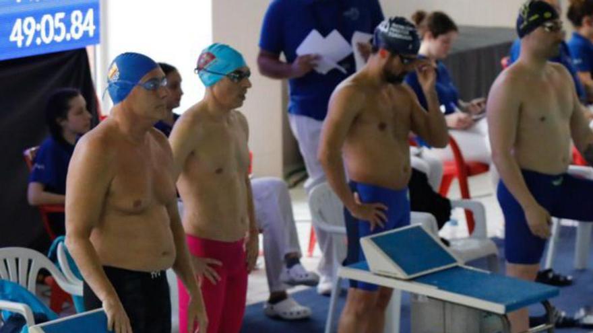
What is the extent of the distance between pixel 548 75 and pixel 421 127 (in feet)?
3.10

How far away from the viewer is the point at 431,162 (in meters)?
14.1

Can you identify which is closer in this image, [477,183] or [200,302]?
[200,302]

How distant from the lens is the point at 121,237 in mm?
6770

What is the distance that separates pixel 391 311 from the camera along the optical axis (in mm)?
10445

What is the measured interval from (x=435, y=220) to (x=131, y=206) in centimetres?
507

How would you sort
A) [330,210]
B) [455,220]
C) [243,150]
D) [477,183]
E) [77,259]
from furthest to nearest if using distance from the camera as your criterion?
[477,183] > [455,220] > [330,210] > [243,150] > [77,259]

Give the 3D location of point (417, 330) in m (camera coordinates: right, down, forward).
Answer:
(0.49, 0.67, 9.06)

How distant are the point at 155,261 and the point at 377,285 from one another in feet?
7.58

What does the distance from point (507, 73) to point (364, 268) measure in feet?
6.57

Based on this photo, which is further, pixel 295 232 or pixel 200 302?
pixel 295 232

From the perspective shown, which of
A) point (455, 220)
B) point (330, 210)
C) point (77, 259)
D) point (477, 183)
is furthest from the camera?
point (477, 183)

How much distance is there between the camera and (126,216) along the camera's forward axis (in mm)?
6746

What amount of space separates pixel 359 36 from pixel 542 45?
2.24 meters

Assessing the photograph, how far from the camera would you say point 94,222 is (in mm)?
6559

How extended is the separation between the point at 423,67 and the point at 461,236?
6.32 meters

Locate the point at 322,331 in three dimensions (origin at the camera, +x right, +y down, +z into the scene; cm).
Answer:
(13, 85, 1140)

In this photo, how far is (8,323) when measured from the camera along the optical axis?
27.1 feet

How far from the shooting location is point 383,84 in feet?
30.1

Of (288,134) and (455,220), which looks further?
(288,134)

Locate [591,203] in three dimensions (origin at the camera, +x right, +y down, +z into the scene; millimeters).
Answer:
(1372, 172, 10320)

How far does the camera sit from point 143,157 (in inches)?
267

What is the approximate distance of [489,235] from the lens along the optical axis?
15750mm
